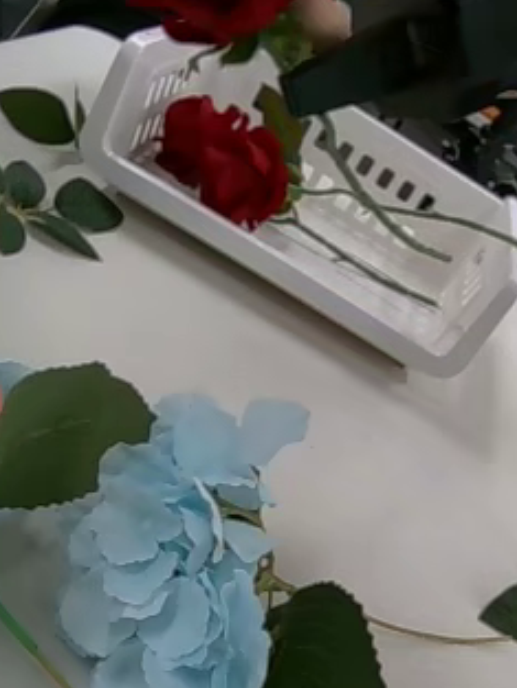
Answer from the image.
**Question:** depth from camera for the point at <174, 390>
(Unit: centimetres) Use a full sentence.
**Answer:** The image puts the point at <174, 390> at a depth of 56.6 cm.

**Question:** Compare the depth of the point at <434, 607> and the point at <194, 579>; which is closer to the camera? Use a full sentence.
**Answer:** Between the point at <434, 607> and the point at <194, 579>, the one that comes first in depth is the point at <194, 579>.

**Question:** Please give distance of the point at <194, 579> from the point at <174, 390>. (Unit: centimetres) Use a full sentence.
**Answer:** The segment joining the point at <194, 579> and the point at <174, 390> has a length of 22.8 cm.

**Question:** Find the real distance, not the image one, between the point at <434, 607> and the point at <227, 297>. (Unit: centimetres) Use a full sentence.
**Answer:** A straight line from the point at <434, 607> to the point at <227, 297> would be 30.7 cm long.

**Question:** camera to the point at <436, 341> longer than camera to the point at <324, 405>? Answer yes or no.
**Answer:** yes

**Question:** At what distance from the camera does the point at <227, 297> appear? (Unit: centimetres) Use a full sentence.
**Answer:** The range from the camera to the point at <227, 297> is 70.5 cm.

**Question:** Has the point at <199, 260> got more than 200 cm of space between it and the camera? Answer yes or no.
**Answer:** no

